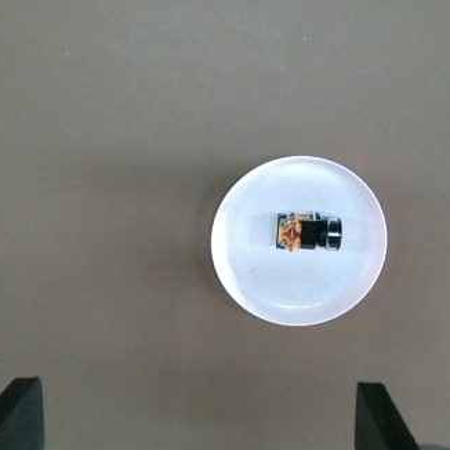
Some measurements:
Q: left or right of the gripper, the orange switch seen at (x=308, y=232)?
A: right
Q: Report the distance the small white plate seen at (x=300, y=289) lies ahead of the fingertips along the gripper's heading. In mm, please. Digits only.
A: 417
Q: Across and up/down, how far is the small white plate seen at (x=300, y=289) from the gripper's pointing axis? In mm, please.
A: 82 right; 86 down
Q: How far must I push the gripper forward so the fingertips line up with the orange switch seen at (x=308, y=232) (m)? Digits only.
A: 0.383
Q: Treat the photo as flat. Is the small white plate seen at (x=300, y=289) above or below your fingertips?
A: above
